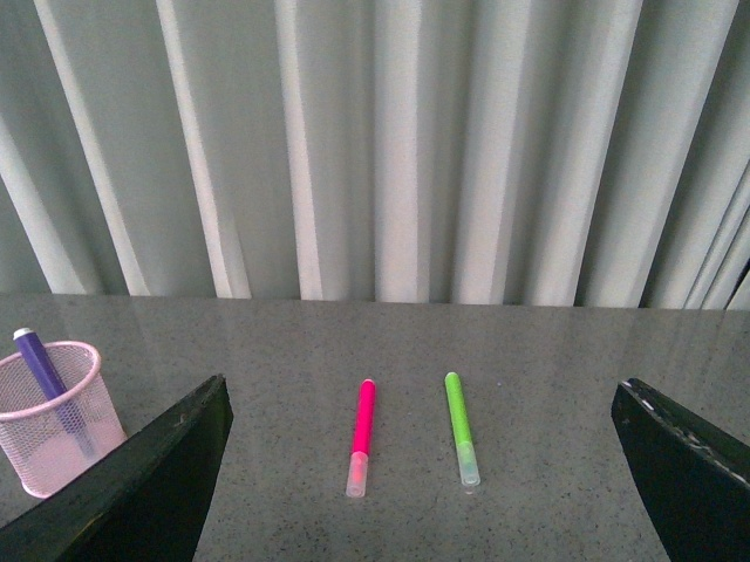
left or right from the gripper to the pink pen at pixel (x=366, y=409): Left.
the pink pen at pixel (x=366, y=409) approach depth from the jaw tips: 10 in.
